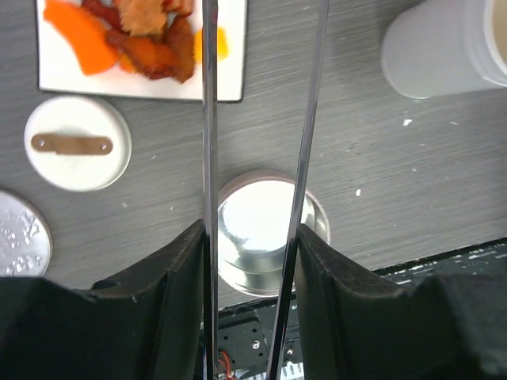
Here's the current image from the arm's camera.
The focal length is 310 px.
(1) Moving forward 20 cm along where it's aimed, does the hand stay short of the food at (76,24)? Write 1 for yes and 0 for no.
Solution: 1
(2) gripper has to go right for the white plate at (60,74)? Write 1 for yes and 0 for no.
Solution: 0
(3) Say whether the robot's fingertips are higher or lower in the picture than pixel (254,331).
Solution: In the picture, the robot's fingertips appear higher than pixel (254,331).
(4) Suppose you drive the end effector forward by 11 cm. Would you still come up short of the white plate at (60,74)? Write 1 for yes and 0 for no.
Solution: 1
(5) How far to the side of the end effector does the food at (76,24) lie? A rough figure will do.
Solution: For the food at (76,24): 17 cm left.
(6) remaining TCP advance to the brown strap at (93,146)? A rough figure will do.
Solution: Looks like 16 cm.
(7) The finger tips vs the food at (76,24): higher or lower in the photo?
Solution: In the photo, the finger tips appear lower than the food at (76,24).
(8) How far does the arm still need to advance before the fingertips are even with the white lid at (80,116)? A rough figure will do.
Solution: 19 cm or so.
